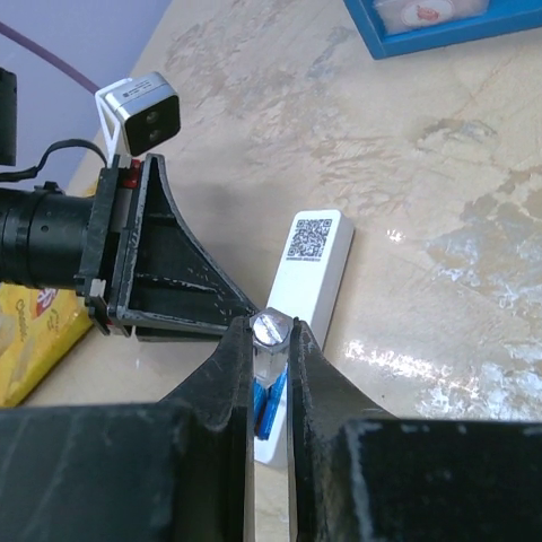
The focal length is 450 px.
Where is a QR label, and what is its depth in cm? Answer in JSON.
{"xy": [308, 239], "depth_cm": 26.8}
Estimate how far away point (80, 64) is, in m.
0.576
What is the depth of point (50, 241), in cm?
24.0
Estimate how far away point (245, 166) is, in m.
0.371
